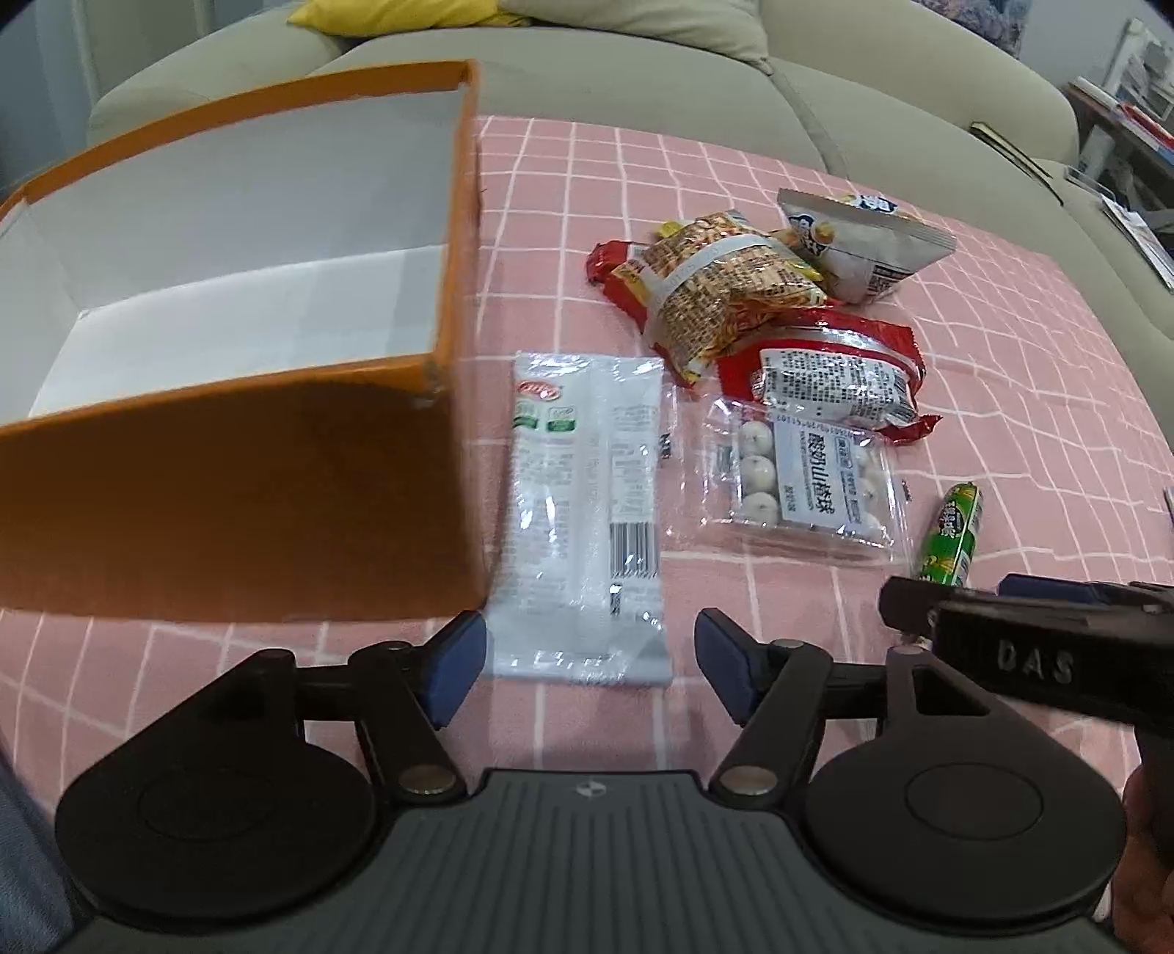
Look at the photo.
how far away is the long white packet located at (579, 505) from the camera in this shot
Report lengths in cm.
That's 19.3 centimetres.

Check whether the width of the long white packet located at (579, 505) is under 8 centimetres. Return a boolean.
True

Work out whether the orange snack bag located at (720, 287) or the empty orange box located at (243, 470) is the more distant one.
The orange snack bag is the farther one.

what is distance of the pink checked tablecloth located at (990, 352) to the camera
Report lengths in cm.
It's about 30.4 centimetres away.

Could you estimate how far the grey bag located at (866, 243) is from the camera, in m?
Maybe 0.252 metres.

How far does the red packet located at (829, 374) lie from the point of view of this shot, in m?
Depth: 0.232 metres.

